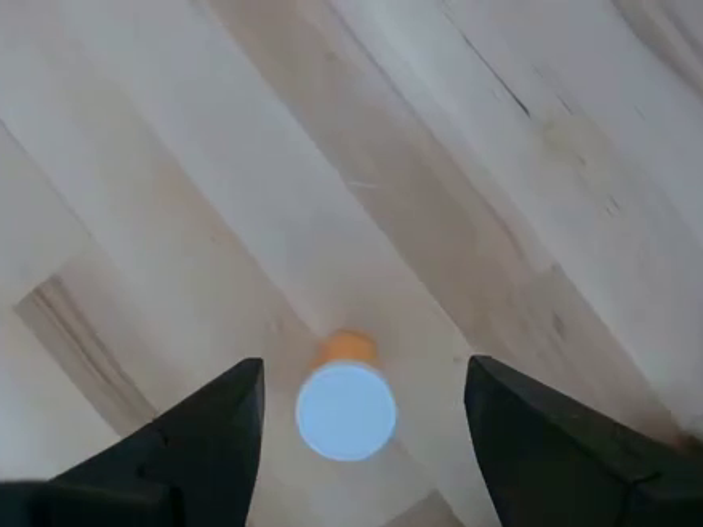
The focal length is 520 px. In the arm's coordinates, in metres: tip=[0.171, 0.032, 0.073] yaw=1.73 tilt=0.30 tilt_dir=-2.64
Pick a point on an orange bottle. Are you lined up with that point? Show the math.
Orange bottle: pixel (345, 401)
Going straight down, the gripper lands at: (370, 358)
Error right in the picture ≈ -0.006 m
Error up in the picture ≈ -0.011 m
Picture right, in the arm's axes = (cos(yaw), sin(yaw)) = (cos(1.73), sin(1.73)) = (-0.159, 0.987)
Picture up, in the arm's axes = (-sin(yaw), cos(yaw)) = (-0.987, -0.159)
Move = error right × picture right + error up × picture up = -0.006 × (-0.159, 0.987) + (-0.011) × (-0.987, -0.159) = (0.012, -0.004) m
New position = tip + move = (0.171, 0.032) + (0.012, -0.004) = (0.183, 0.028) m
Distance to move = √(0.012² + (-0.004)²) = 0.013 m
Lined up (within 0.02 m)? 0.013 < 0.02, so yes
